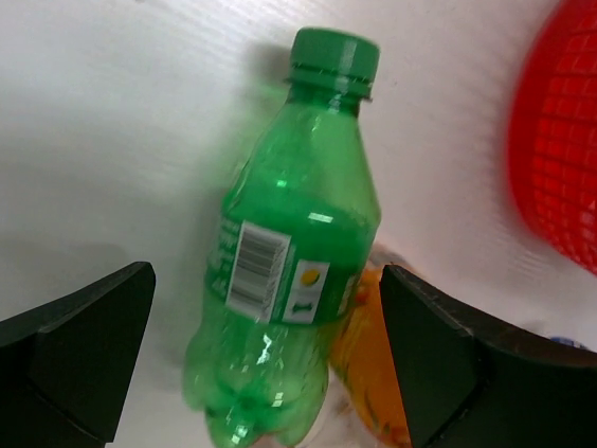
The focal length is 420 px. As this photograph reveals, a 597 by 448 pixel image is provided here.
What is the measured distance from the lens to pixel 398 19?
17.8 cm

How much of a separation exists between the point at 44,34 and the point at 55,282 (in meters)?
0.093

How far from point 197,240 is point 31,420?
0.109 meters

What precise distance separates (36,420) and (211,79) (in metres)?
0.125

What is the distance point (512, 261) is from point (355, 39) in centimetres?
19.0

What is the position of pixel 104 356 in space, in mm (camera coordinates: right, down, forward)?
(-52, 35, 108)

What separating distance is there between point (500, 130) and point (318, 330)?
15.0cm

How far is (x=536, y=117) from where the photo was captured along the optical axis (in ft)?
0.670

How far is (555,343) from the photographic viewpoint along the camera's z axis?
0.080 m

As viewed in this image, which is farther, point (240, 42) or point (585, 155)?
point (585, 155)

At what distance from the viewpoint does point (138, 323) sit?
133mm

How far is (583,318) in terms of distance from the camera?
310 millimetres

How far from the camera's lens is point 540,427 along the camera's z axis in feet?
0.201

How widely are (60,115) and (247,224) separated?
8.0cm

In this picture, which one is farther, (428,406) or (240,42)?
(240,42)

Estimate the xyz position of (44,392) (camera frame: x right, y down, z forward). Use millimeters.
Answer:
(-51, 34, 81)

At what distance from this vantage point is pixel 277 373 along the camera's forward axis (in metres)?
0.152

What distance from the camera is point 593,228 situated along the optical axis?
7.46 inches

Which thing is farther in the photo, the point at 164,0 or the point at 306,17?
the point at 306,17

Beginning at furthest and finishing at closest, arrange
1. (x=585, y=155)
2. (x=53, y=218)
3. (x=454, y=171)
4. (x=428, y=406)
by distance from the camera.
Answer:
(x=454, y=171), (x=585, y=155), (x=53, y=218), (x=428, y=406)

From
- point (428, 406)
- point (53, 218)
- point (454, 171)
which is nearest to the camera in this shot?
point (428, 406)

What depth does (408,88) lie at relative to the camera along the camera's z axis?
0.192 m

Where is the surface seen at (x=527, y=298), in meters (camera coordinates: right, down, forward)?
(0.151, 0.049, 0.278)
